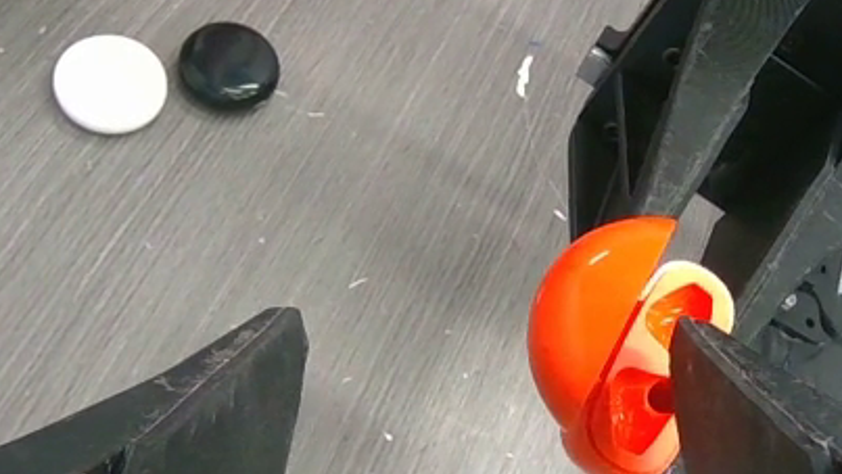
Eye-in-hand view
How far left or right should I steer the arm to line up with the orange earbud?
2 centimeters right
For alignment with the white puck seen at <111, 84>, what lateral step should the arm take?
18 centimeters left
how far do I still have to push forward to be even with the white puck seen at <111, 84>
21 centimeters
